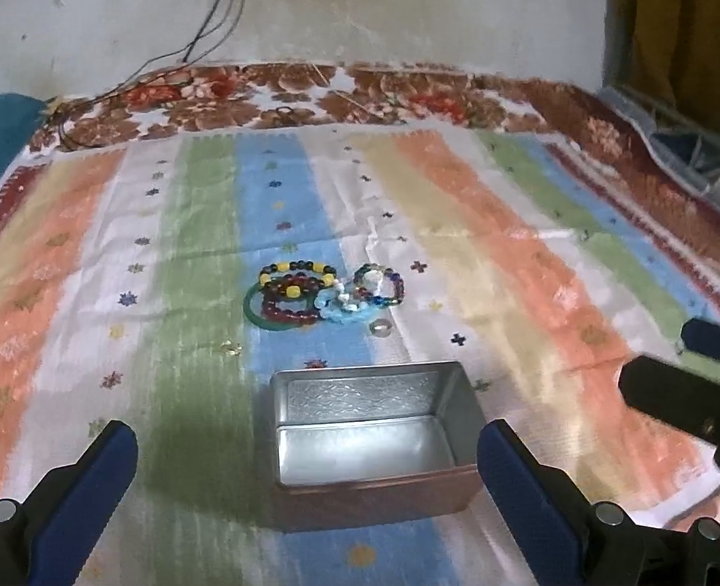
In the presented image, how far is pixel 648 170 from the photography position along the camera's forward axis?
93.6 centimetres

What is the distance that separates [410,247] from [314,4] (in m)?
0.783

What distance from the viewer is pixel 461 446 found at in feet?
0.955

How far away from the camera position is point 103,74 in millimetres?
830

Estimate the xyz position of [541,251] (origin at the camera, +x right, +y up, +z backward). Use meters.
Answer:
(0.259, 0.059, -0.555)

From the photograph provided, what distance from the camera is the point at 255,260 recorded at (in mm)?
476

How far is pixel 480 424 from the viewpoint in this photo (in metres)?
0.267

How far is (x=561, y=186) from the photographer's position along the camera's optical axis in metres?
0.763

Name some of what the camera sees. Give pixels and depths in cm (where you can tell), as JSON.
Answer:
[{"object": "striped cloth", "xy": [28, 378], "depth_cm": 30.0}, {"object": "small silver ring", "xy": [380, 327]}, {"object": "floral bedspread", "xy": [368, 92], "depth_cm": 93.5}]

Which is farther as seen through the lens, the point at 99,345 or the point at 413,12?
the point at 413,12

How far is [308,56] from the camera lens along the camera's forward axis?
0.968m

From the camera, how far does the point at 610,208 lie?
0.729 meters

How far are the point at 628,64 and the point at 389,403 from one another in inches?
55.60

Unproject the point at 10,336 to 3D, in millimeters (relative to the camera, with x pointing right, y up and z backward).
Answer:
(-372, -43, -332)

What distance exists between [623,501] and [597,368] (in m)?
0.160

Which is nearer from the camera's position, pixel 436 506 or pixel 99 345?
pixel 436 506

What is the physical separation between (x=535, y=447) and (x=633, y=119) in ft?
4.036

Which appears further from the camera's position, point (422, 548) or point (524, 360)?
point (524, 360)
